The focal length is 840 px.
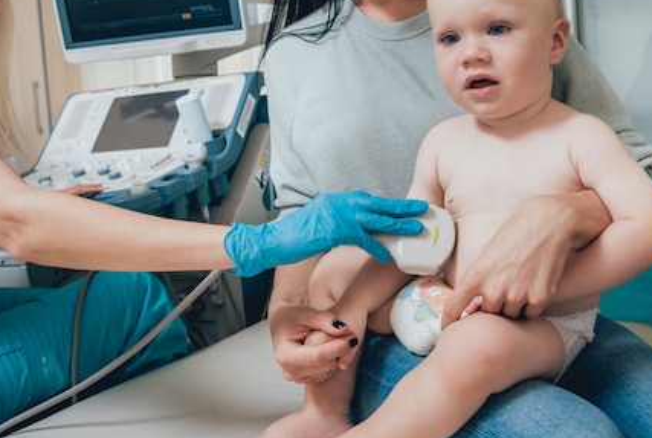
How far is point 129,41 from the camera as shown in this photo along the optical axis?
86.8 inches

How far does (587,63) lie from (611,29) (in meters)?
0.99

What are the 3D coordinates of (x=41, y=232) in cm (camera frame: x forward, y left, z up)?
(108, 37, -2)

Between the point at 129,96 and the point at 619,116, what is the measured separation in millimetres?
1359

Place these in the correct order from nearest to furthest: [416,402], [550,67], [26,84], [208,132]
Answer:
[416,402]
[550,67]
[208,132]
[26,84]

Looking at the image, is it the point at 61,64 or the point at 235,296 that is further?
the point at 61,64

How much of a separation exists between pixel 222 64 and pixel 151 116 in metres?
1.43

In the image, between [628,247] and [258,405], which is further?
[258,405]

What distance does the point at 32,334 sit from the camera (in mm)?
1468

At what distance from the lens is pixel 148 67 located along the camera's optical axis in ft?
11.6

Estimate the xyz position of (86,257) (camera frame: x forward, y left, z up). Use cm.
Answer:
(109, 32, -5)

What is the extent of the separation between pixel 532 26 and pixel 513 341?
404mm

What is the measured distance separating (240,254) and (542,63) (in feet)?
1.53

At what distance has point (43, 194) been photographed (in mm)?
1087

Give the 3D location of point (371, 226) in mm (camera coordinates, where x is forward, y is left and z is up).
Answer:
(1033, -56, -9)

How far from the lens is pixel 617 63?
7.10 feet

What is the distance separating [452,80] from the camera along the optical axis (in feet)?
3.65

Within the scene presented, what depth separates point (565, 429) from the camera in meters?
0.90

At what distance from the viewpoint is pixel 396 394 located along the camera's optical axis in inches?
37.7

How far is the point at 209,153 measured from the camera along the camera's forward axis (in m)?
1.94

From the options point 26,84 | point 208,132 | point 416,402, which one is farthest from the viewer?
point 26,84

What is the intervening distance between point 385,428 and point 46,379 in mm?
767

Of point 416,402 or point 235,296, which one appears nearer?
point 416,402
